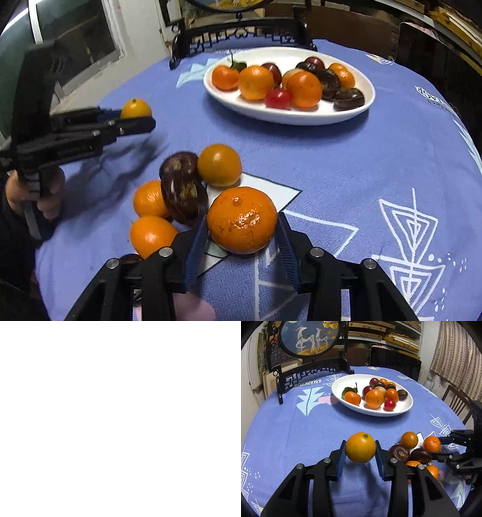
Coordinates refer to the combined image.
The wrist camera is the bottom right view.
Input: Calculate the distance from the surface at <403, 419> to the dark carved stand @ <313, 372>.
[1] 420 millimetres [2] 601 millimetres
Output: 1
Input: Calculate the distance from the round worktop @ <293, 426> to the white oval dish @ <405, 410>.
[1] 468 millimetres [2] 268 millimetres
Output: 2
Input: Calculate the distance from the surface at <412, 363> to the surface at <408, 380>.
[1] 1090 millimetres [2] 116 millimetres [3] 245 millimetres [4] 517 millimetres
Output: 1
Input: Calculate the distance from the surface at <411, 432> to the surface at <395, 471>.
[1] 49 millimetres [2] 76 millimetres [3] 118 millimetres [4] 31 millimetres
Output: 3
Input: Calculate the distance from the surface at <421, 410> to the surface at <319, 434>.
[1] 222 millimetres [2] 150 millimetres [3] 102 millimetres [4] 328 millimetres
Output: 4
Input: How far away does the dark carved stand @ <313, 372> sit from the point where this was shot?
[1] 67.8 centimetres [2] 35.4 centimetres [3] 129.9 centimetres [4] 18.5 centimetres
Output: 2
